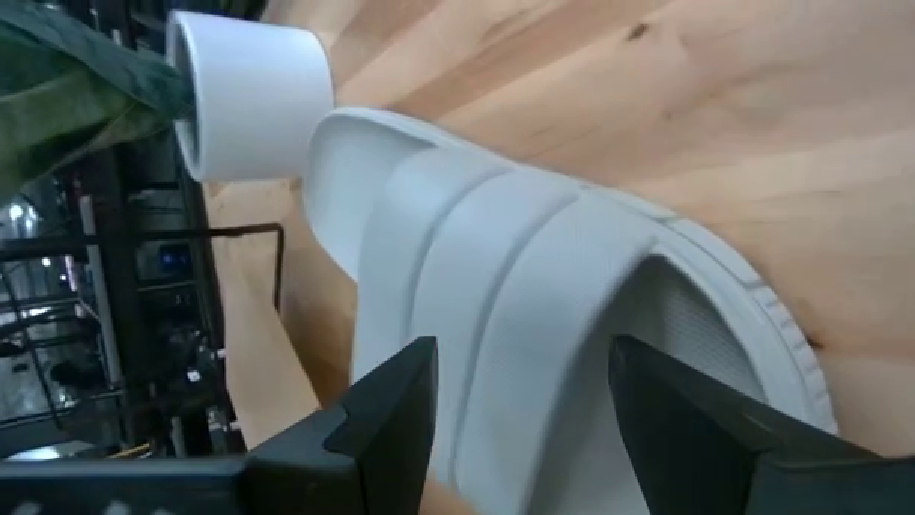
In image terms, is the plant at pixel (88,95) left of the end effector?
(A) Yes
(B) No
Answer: (A) Yes
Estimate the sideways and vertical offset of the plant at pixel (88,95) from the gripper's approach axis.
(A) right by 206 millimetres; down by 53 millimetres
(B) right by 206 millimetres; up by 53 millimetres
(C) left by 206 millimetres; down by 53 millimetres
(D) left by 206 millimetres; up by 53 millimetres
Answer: (D) left by 206 millimetres; up by 53 millimetres
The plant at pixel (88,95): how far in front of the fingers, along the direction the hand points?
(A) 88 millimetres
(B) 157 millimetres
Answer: (B) 157 millimetres
